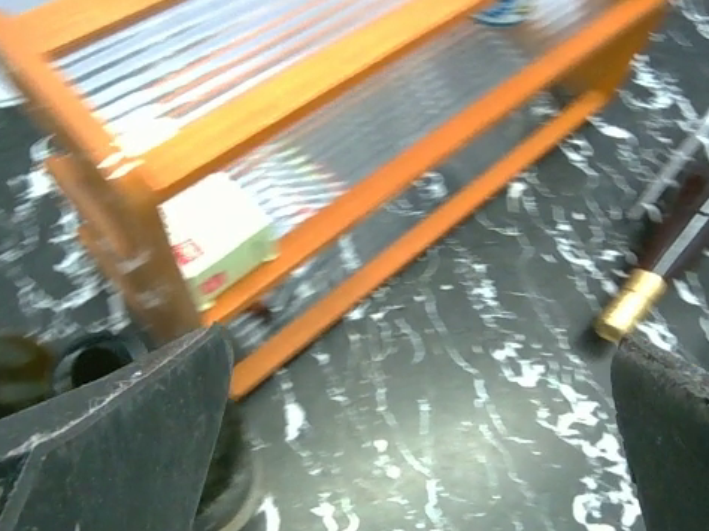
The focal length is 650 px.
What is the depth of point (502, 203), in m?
0.611
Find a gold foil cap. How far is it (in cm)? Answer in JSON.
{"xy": [641, 293], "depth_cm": 53.4}
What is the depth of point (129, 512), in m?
0.100
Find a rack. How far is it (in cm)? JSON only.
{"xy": [238, 55], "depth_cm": 27.9}
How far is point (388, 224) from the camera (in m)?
0.580
